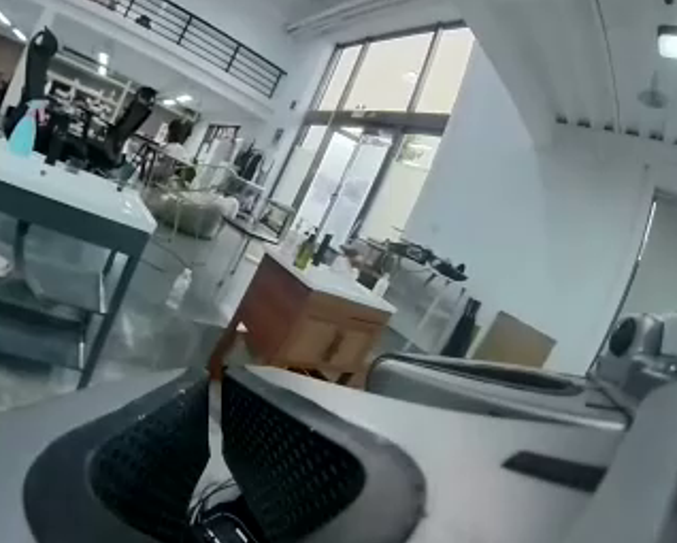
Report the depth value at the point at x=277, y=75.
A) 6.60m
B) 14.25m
A
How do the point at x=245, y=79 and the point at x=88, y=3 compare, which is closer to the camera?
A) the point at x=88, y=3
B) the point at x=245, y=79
A
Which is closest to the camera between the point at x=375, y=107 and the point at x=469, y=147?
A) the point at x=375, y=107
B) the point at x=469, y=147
B
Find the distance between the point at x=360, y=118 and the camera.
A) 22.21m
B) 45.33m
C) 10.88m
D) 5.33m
D
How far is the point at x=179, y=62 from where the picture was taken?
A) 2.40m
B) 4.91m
B
